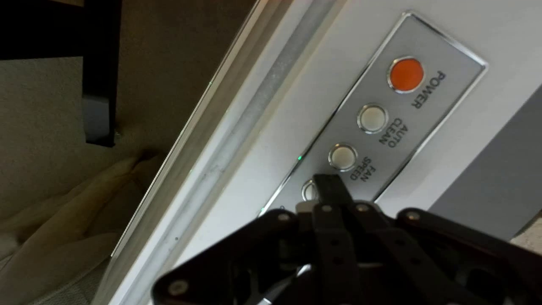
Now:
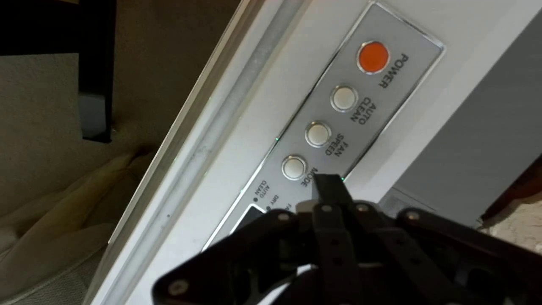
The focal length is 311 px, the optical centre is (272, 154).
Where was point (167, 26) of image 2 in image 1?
[172, 29]
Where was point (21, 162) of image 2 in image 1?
[24, 165]
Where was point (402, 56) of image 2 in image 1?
[438, 73]
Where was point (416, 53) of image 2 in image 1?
[454, 71]
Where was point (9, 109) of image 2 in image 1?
[12, 111]
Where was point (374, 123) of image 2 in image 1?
[405, 146]
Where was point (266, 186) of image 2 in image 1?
hidden
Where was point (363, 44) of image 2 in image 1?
[395, 60]
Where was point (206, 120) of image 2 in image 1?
[219, 139]
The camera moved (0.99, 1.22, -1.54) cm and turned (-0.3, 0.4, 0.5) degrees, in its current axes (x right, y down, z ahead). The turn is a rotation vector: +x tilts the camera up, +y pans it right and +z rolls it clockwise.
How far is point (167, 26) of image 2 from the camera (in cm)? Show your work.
Same point in image 1: (172, 29)
Lens distortion: small
Without the rotation = (172, 29) rotated by (0.3, -0.4, -0.5) degrees = (168, 28)
Shift in y = 28 - 26 = 2 px, too small to triangulate
Depth ≈ 91.9 cm
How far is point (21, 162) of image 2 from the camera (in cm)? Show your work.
Same point in image 1: (24, 165)
Lens distortion: small
Without the rotation = (24, 165) rotated by (0.3, -0.4, -0.5) degrees = (21, 166)
Shift in y = 166 - 162 = 4 px, too small to triangulate
Depth ≈ 106.1 cm
